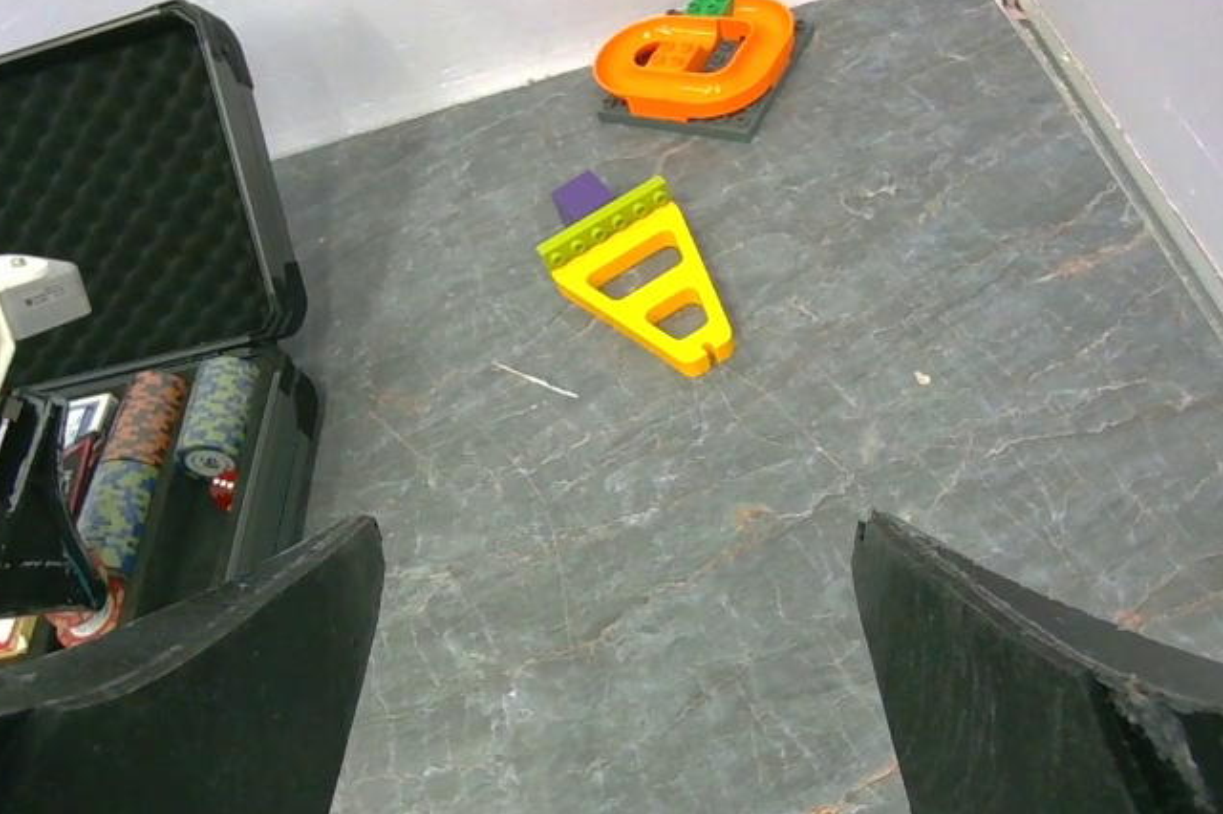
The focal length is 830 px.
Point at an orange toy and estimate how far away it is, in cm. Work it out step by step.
Position in the image: (622, 67)
Opposite edges: (605, 89), (795, 39)
Span in the image = √((795 − 605)² + (89 − 39)²) = 196 px
True span ≈ 14.2 cm
Distance from the camera = focal length × true span / span in the image = 830 × 14.2 / 196 = 60.1 cm
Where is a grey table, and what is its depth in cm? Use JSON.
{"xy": [889, 415], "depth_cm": 44.9}
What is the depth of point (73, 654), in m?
0.085
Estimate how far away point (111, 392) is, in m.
0.535
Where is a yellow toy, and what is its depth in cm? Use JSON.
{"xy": [612, 220], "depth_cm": 54.4}
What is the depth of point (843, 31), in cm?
62.7
